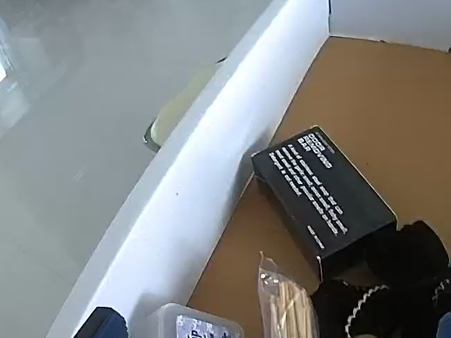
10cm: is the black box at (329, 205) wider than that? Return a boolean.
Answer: false
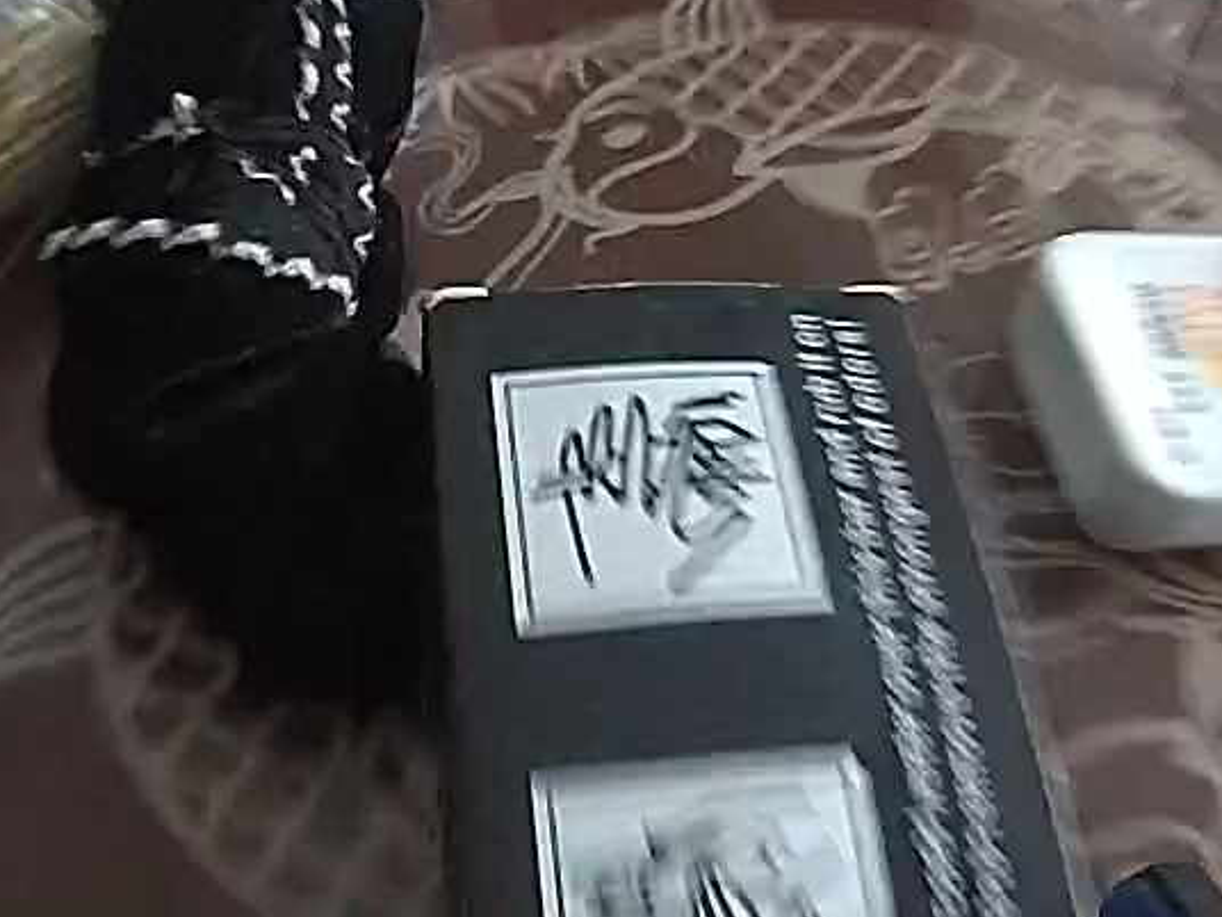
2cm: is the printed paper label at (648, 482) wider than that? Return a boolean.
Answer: true
